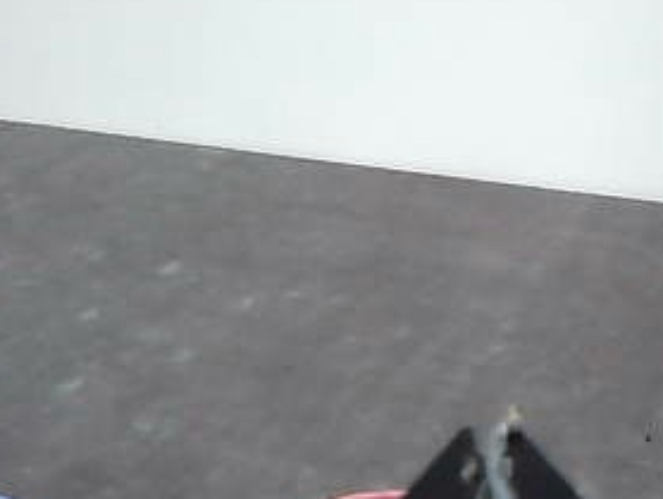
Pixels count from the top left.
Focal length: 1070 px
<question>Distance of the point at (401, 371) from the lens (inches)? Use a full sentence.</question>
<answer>Relative to the camera, the point at (401, 371) sits at a depth of 25.4 in.</answer>
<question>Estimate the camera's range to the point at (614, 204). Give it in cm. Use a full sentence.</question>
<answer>The point at (614, 204) has a depth from the camera of 80.6 cm.</answer>
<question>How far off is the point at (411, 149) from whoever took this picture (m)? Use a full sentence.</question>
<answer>The distance from the camera to the point at (411, 149) is 0.884 m.</answer>
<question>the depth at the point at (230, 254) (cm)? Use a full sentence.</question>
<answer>Measured from the camera, the point at (230, 254) is 79.2 cm away.</answer>
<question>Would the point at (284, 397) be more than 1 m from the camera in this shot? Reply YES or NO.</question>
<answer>NO</answer>
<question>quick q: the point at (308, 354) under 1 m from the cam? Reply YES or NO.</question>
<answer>YES</answer>
